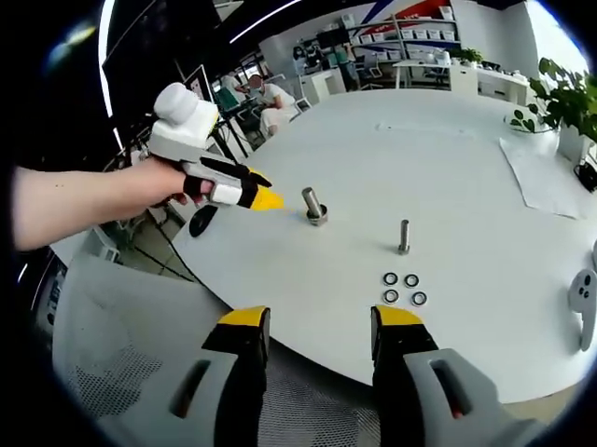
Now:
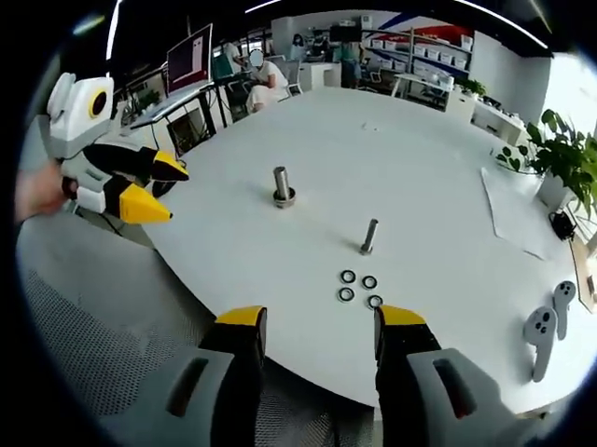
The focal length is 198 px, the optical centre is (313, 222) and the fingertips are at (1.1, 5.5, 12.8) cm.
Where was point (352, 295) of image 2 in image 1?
[396, 296]
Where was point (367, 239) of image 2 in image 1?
[402, 240]
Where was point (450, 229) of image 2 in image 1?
[480, 211]
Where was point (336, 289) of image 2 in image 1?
[380, 292]
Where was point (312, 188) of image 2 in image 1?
[341, 201]
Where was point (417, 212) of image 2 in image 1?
[446, 202]
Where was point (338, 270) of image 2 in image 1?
[380, 274]
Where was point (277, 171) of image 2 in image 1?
[305, 192]
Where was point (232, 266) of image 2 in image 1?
[279, 288]
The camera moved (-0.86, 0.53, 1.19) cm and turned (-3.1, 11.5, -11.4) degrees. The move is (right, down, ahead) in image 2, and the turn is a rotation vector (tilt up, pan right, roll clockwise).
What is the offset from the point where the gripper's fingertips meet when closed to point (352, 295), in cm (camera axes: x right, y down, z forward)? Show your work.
Match in image 1: (396, 296)
Lens distortion: too large to triangulate
Estimated depth ≈ 21.9 cm
Right of the camera ≈ 4.6 cm
Down from the camera ≈ 8.7 cm
From the fingertips = (right, down, depth) − fingertips = (4.6, 8.7, 21.9) − (1.1, 5.5, 12.8) = (3.5, 3.2, 9.1) cm
If I closed now, would that point be between the fingertips? no
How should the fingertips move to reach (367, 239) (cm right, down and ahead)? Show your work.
Match in image 1: (402, 240)
Lens distortion: too large to triangulate
Estimated depth ≈ 23.9 cm
Right of the camera ≈ 6.7 cm
Down from the camera ≈ 2.2 cm
From the fingertips = (right, down, depth) − fingertips = (6.7, 2.2, 23.9) − (1.1, 5.5, 12.8) = (5.6, -3.3, 11.1) cm
If I closed now, would that point be between the fingertips? no
